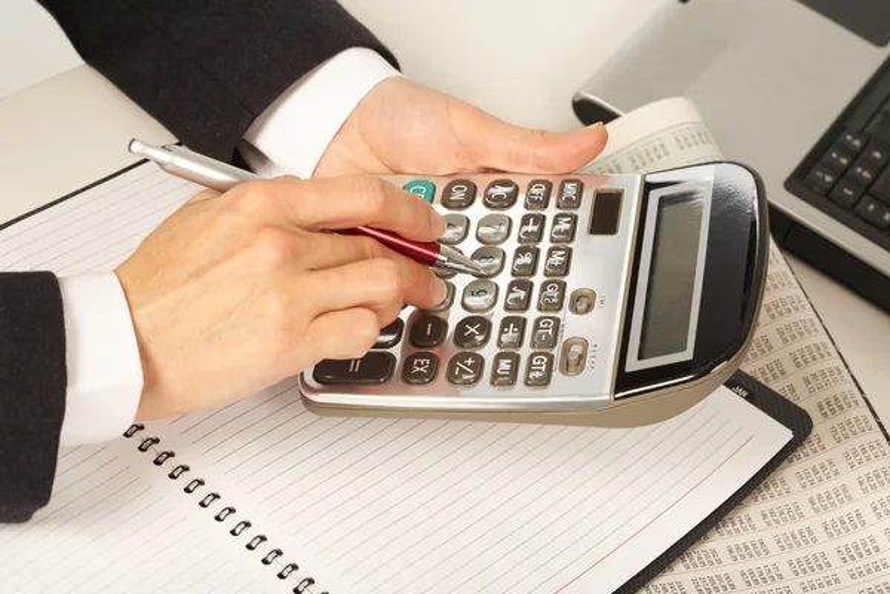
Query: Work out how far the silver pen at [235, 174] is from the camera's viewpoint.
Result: Depth: 609 mm.
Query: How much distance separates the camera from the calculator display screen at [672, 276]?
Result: The camera is 597 mm from the calculator display screen at [672, 276].
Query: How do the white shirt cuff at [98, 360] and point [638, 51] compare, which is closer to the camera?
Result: The white shirt cuff at [98, 360] is the nearer one.
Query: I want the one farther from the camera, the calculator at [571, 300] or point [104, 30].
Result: Point [104, 30] is the more distant one.
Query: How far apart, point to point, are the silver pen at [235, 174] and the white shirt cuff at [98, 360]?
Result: It comes to 86 mm.
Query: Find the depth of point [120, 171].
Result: 690 mm or so.
